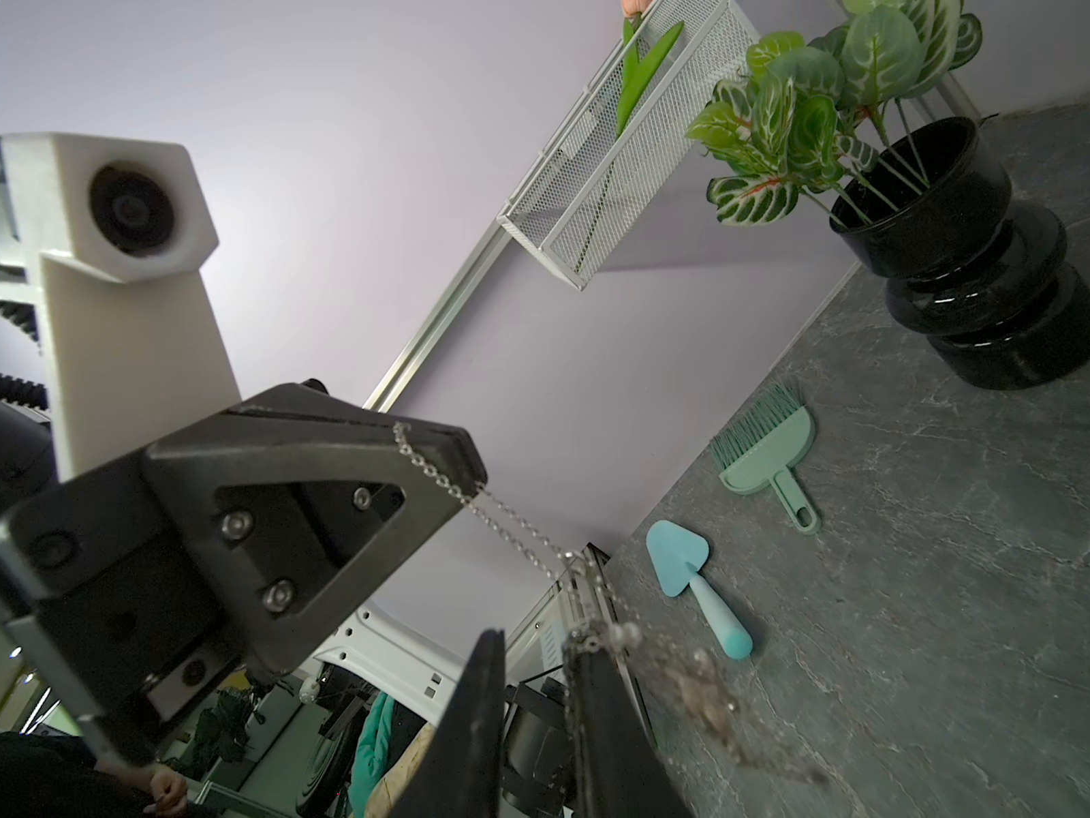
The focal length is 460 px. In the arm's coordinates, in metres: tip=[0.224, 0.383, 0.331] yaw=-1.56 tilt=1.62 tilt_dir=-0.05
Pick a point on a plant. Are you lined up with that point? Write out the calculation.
Plant: at (778, 123)
Going straight down, the gripper lands: below the picture
Offset right in the picture ≈ 0.201 m
Offset up in the picture ≈ 0.283 m
Picture right, in the arm's axes = (cos(yaw), sin(yaw)) = (cos(-1.56), sin(-1.56)) = (0.011, -1.000)
Picture up, in the arm's axes = (-sin(yaw), cos(yaw)) = (1.000, 0.011)
Move = offset right * picture right + offset up * picture up = 0.201 * (0.011, -1.000) + 0.283 * (1.000, 0.011) = (0.285, -0.198) m
Target = tip + move = (0.224, 0.383) + (0.285, -0.198) = (0.509, 0.185) m
Length of the move = sqrt(0.285^2 + (-0.198)^2) = 0.347 m
Lined up (within 0.02 m)? 0.347 >= 0.02, so no
